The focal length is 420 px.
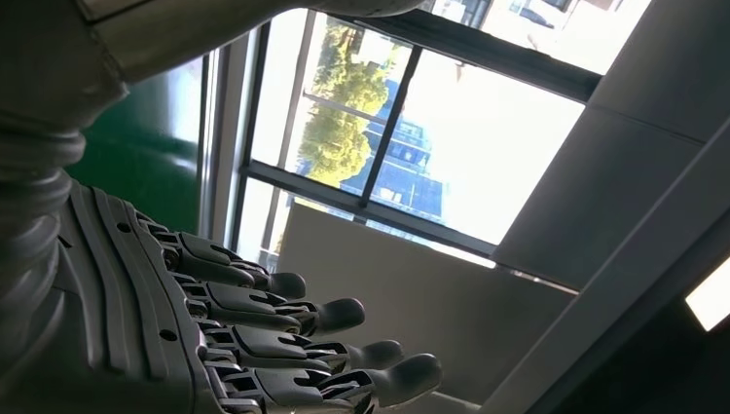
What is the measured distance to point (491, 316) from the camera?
10.518 ft

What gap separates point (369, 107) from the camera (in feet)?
9.307

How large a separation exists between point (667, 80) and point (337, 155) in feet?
6.614

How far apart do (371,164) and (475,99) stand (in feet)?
2.670

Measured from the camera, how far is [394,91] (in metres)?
2.766

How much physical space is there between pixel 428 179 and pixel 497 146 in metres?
0.508

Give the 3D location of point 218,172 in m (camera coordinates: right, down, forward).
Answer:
(-1.007, -0.234, 2.851)

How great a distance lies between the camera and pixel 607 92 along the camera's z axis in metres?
2.468

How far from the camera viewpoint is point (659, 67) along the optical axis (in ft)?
7.785

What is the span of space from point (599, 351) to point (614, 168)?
4.669ft

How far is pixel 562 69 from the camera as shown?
2.595 meters

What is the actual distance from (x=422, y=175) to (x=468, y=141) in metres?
0.385

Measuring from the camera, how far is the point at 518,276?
119.09 inches

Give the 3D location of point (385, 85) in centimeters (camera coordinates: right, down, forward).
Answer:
(13.5, -79.4, 276.0)

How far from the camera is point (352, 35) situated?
266.2cm

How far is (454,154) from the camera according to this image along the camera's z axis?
2.888 metres

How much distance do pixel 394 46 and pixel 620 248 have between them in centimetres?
199.4

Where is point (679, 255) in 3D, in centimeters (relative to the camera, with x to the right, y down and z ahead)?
(206.7, 32.1, 279.6)
